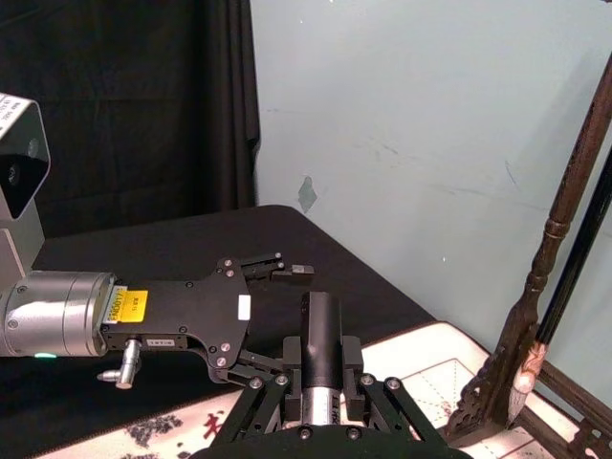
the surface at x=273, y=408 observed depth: 13 cm
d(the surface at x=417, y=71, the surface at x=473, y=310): 28 cm
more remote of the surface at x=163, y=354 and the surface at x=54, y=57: the surface at x=54, y=57
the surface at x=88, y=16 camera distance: 74 cm
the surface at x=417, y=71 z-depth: 43 cm
